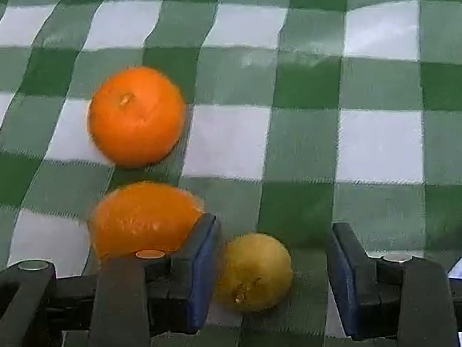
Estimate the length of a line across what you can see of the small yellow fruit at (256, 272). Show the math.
Physical span ≈ 2.7 cm
Edge pixels: (247, 313), (265, 233)
Span in pixels = sqrt((265 - 247)^2 + (313 - 233)^2) = 82 px
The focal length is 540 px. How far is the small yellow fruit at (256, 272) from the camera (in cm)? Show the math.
Distance = focal length * physical span / span in pixels = 540 * 2.7 / 82 = 17.8 cm
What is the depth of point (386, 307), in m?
0.097
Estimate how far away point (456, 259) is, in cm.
17.5
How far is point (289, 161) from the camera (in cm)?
20.7
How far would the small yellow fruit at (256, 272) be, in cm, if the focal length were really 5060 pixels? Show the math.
Distance = focal length * physical span / span in pixels = 5060 * 2.7 / 82 = 166.6 cm
